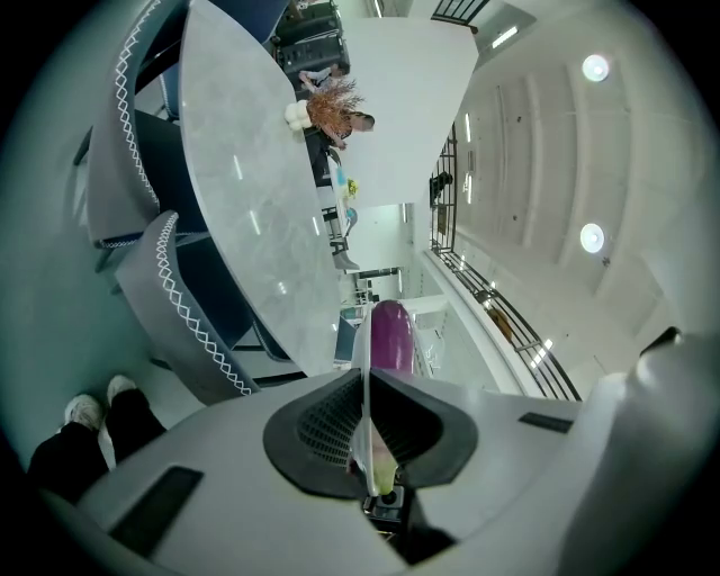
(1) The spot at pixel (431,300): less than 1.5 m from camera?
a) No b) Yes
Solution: a
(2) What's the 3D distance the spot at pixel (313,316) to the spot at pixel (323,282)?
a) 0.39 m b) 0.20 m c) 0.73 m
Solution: b
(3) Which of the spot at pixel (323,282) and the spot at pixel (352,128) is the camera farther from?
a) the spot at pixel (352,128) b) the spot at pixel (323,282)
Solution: a
